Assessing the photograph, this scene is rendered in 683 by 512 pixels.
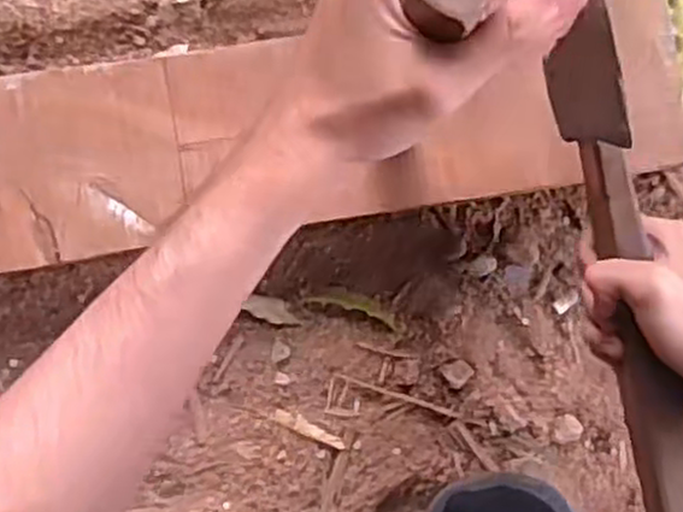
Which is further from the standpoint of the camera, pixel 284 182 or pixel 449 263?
pixel 449 263

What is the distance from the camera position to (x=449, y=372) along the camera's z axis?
1.922 feet

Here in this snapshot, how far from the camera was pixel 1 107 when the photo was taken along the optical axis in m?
0.524

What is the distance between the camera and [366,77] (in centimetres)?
31.8

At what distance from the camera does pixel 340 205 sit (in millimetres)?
515

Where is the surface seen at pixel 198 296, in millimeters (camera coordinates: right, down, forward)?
(-54, 16, 333)

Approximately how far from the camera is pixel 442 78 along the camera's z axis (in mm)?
307

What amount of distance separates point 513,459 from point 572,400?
60 mm

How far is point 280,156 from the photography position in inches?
13.19

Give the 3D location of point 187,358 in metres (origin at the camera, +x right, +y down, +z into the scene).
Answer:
(-0.059, 0.040, 0.337)

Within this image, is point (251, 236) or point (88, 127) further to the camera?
point (88, 127)

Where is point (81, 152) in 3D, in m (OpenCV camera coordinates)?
(-0.154, -0.061, 0.523)

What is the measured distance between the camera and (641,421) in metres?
0.485

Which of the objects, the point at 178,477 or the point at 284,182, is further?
the point at 178,477

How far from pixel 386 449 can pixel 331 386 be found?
0.058m

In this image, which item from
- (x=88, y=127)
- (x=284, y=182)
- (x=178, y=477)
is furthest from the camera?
(x=178, y=477)

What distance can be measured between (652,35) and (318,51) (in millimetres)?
294

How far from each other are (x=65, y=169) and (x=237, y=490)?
9.33 inches

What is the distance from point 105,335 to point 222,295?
46mm

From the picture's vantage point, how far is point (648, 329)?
1.494 ft

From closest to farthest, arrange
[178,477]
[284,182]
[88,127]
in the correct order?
[284,182], [88,127], [178,477]

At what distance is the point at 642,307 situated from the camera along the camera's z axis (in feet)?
1.475

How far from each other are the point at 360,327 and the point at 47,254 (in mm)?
203
